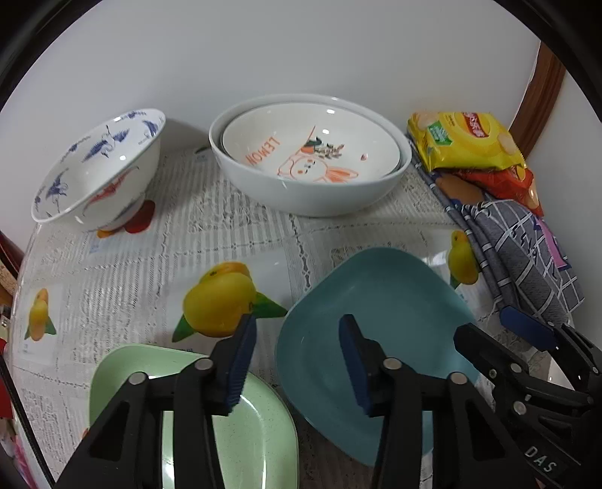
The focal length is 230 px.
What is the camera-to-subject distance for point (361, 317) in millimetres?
161

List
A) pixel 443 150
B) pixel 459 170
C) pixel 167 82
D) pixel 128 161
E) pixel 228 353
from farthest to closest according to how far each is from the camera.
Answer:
pixel 459 170
pixel 443 150
pixel 167 82
pixel 128 161
pixel 228 353

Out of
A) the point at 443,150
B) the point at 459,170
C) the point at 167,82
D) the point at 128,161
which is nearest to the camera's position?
the point at 128,161

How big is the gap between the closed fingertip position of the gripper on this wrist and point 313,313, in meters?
0.024

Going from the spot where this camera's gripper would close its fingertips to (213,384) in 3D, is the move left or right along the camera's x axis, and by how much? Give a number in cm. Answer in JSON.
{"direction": "left", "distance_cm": 2.9}

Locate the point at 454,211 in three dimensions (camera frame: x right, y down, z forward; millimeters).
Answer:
(193, -62, 234)

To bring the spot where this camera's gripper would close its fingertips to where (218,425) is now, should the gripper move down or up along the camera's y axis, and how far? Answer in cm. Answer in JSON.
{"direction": "down", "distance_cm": 6.7}

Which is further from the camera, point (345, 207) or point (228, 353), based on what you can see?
point (345, 207)

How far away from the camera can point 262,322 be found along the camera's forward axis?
0.162 m

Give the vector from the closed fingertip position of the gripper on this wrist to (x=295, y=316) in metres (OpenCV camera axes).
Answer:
(-0.001, 0.000, 0.011)

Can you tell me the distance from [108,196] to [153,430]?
173 mm

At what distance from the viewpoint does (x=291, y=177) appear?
0.750 ft

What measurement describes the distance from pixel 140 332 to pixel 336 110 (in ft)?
1.033

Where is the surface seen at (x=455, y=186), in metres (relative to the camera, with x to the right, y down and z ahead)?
(0.221, -0.105, 0.257)

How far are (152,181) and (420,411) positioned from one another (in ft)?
1.047

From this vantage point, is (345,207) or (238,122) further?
(238,122)

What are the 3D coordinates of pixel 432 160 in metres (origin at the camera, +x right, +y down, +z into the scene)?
(0.176, -0.132, 0.244)

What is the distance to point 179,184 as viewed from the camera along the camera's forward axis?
0.233m

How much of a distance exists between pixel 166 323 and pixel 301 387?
0.107m

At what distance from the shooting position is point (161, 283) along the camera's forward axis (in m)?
0.169

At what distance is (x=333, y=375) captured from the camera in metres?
0.141

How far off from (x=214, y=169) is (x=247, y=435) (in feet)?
0.868

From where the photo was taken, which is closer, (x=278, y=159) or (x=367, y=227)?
(x=367, y=227)

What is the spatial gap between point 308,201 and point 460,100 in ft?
1.271

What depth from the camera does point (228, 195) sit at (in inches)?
8.86

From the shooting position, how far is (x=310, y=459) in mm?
113

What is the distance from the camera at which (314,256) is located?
189mm
